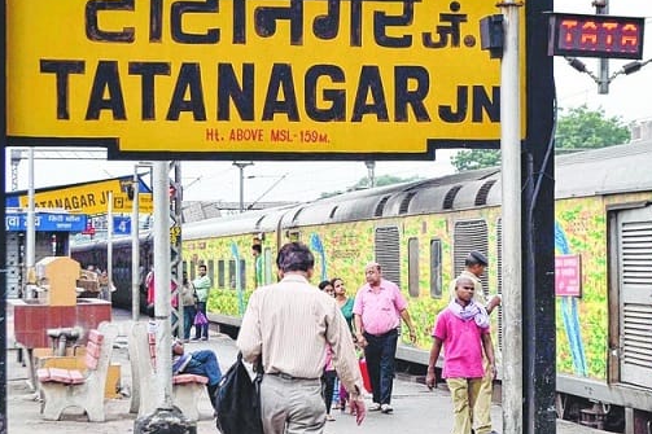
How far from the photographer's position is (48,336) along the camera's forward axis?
1757 centimetres

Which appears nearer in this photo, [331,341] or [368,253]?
[331,341]

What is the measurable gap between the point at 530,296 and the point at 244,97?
7.40 ft

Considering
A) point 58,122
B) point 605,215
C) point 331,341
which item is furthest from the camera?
point 605,215

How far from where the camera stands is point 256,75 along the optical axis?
347 inches

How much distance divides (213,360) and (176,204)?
1.86 m

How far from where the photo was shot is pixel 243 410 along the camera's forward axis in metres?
7.18

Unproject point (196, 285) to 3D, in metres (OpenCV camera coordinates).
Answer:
(-2.79, 1.48, 29.75)

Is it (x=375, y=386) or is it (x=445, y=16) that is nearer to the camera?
(x=445, y=16)

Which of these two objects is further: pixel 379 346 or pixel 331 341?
pixel 379 346

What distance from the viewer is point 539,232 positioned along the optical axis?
8949mm

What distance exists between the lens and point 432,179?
67.0 feet

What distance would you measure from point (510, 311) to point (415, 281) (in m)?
11.4

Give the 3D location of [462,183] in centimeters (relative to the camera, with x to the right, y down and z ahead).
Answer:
(182, -45, 1839)

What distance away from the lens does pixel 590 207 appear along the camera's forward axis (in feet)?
46.9

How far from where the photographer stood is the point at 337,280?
16411mm

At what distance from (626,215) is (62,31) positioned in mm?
6915

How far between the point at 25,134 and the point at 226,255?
1025 inches

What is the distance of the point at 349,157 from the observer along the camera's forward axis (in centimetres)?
882

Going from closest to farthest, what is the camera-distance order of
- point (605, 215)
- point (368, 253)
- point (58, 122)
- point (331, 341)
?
point (331, 341), point (58, 122), point (605, 215), point (368, 253)

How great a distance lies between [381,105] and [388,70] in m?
0.23

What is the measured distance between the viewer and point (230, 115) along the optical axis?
8776 mm

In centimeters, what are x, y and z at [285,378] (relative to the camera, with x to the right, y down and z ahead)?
(-21, 85, 722)
